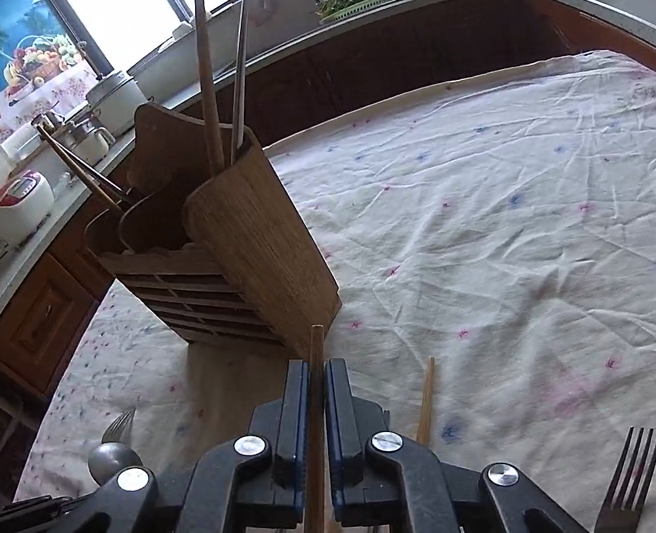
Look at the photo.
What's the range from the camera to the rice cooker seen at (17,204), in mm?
938
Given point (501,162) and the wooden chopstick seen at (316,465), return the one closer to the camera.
wooden chopstick seen at (316,465)
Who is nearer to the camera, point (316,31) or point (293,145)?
point (293,145)
